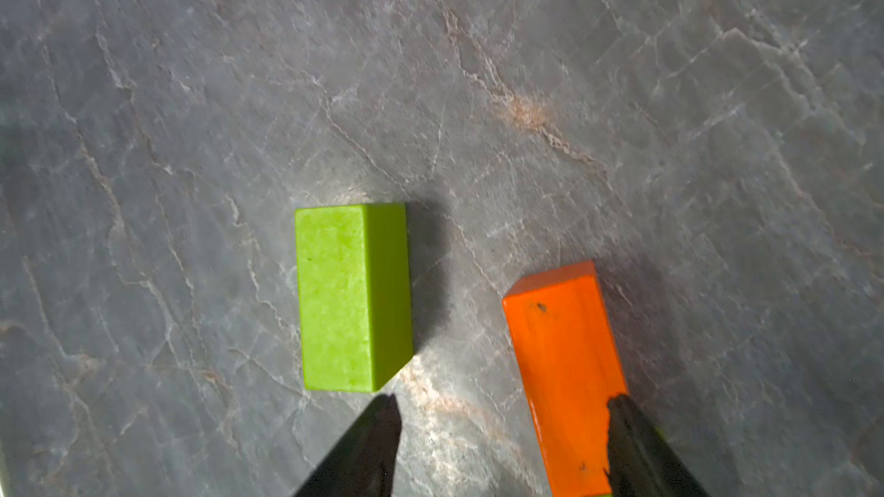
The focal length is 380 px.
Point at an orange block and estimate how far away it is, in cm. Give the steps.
Location: (555, 311)
Endpoints: (526, 395), (621, 370)
Apparent size = √((621 - 526)² + (395 - 370)²) = 98 px
Actual size ≈ 3.0 cm
Distance from the camera = focal length · actual size / apparent size = 380 · 3.0 / 98 = 11.6 cm
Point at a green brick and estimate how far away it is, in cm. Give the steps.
Location: (353, 238)
Endpoints: (299, 301), (409, 296)
Apparent size = √((409 - 299)² + (301 - 296)²) = 110 px
Actual size ≈ 3.9 cm
Distance from the camera = focal length · actual size / apparent size = 380 · 3.9 / 110 = 13.5 cm
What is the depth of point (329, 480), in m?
0.07
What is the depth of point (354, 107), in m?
0.16
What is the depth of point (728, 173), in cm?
13.1
